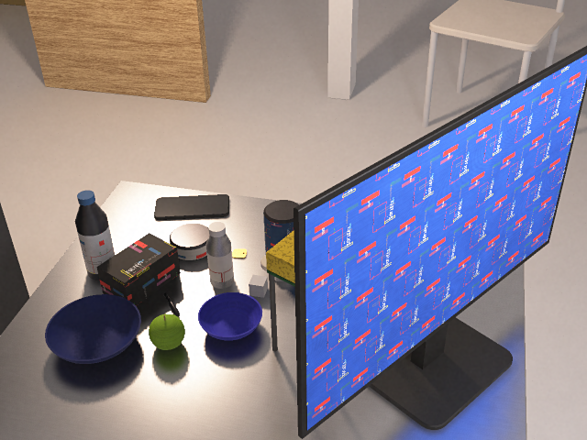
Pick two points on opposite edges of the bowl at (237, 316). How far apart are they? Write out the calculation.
True span: about 11.1 cm
Edges: (197, 316), (261, 316)
Apparent span = 261 - 197 = 64 px
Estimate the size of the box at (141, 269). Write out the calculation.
True span: about 15.4 cm
Edges: (105, 294), (176, 246)
Apparent span = sqrt((176 - 105)^2 + (294 - 246)^2) = 86 px
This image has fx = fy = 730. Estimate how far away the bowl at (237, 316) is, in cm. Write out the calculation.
Depth = focal length * true span / apparent span = 730 * 11.1 / 64 = 126.6 cm
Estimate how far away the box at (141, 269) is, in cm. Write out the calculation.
Depth = focal length * true span / apparent span = 730 * 15.4 / 86 = 130.7 cm
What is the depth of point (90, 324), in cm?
128.3
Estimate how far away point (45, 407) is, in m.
1.142
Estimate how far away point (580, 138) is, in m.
3.074
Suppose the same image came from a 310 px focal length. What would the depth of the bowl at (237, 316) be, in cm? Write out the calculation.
Depth = focal length * true span / apparent span = 310 * 11.1 / 64 = 53.8 cm
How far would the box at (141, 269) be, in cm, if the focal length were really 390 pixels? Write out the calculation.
Depth = focal length * true span / apparent span = 390 * 15.4 / 86 = 69.8 cm
